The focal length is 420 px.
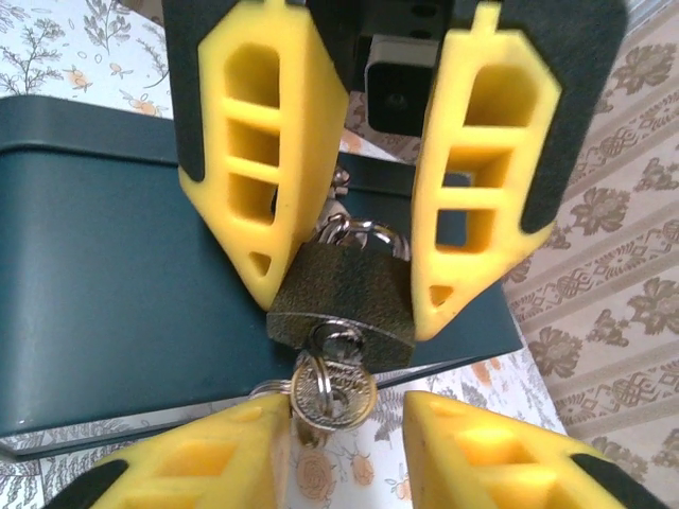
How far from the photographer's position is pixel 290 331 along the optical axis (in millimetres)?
90

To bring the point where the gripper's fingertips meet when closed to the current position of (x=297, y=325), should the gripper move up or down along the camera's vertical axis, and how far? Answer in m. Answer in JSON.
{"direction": "up", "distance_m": 0.021}

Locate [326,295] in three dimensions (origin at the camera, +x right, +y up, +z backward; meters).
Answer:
(-0.003, -0.009, -0.087)

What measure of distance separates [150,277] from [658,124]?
619 millimetres

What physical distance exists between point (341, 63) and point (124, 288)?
0.222ft

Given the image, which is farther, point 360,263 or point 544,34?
point 360,263

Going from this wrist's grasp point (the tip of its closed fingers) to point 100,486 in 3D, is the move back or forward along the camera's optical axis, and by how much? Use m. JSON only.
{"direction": "back", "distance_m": 0.035}

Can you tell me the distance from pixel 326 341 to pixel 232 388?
0.026m

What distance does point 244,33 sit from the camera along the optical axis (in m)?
0.068

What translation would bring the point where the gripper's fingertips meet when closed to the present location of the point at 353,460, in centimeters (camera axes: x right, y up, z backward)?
(0.6, -10.1, -18.0)

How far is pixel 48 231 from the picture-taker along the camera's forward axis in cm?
8.7

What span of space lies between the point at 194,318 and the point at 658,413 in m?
0.537

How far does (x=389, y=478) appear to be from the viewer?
28.4 centimetres

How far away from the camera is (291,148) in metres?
0.077

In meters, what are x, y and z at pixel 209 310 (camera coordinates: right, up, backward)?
(-0.032, -0.013, -0.099)

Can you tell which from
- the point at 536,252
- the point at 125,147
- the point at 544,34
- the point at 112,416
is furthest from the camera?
the point at 536,252

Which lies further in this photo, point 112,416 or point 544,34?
point 112,416

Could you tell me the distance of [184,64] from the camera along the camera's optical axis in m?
0.072

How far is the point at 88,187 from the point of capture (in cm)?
9.4

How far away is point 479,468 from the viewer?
0.061 meters

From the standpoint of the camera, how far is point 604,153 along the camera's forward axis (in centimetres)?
54.7

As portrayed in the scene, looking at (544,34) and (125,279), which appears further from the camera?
(125,279)

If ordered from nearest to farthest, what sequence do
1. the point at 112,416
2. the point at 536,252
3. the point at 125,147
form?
1. the point at 112,416
2. the point at 125,147
3. the point at 536,252

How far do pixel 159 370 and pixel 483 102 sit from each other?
0.084 m

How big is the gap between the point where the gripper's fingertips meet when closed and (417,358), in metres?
0.039

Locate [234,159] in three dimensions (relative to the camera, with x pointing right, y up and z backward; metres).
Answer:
(-0.021, 0.018, -0.080)

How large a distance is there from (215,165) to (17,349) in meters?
0.051
